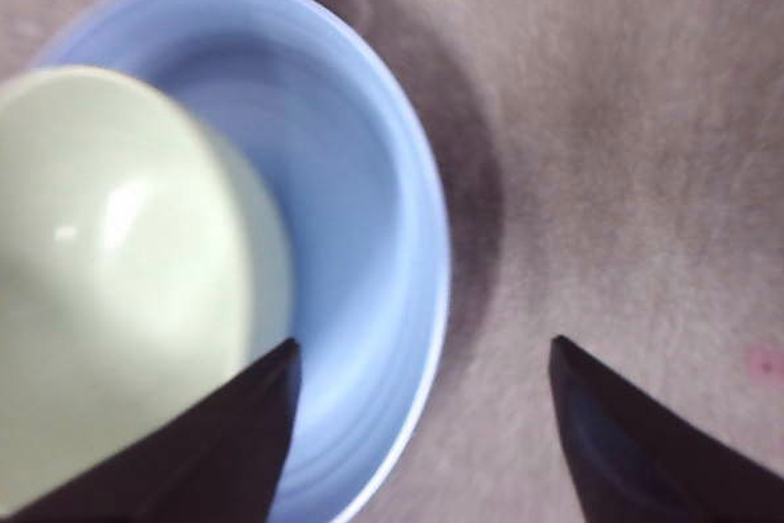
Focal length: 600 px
- In the end effector frame, what up/down move lines me up with the blue plate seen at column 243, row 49, in millimetres?
= 48 up
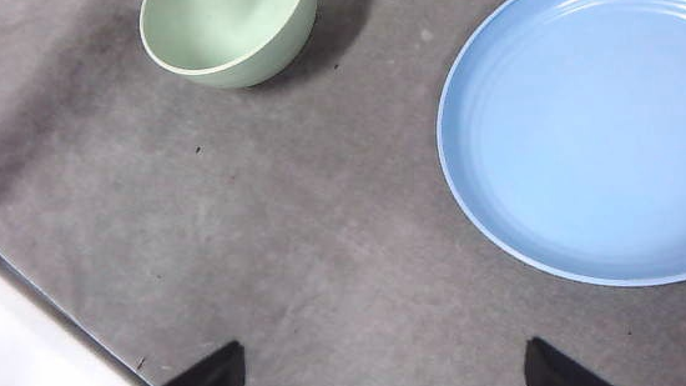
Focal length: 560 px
- In the end effector frame, what up/down move lines me up with the blue plate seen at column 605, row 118, in millimetres?
= 10 up
